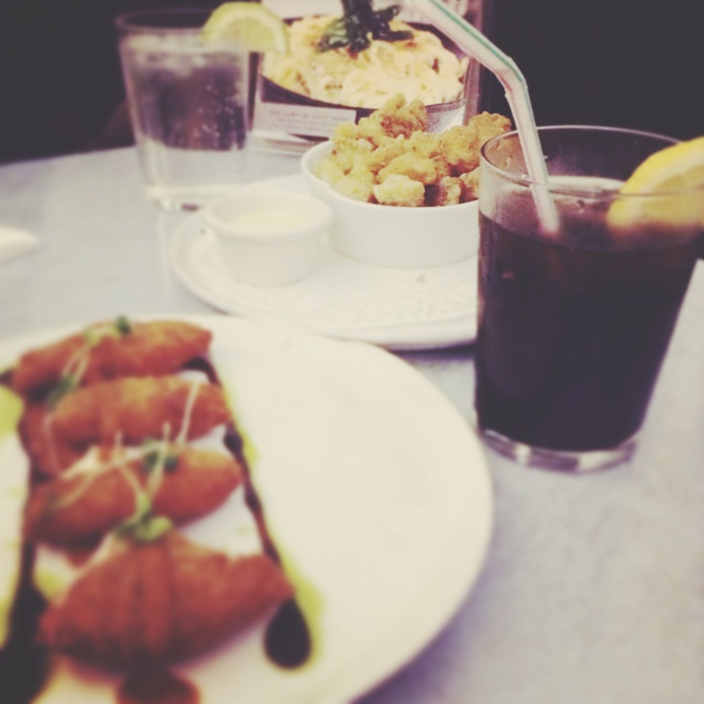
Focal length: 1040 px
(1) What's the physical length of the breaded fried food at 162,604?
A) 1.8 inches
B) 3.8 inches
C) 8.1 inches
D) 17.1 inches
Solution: B
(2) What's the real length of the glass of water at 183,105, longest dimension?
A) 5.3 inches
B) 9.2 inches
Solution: A
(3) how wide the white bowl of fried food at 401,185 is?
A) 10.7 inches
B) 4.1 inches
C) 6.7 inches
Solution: B
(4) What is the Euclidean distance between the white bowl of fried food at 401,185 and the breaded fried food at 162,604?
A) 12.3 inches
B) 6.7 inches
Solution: A
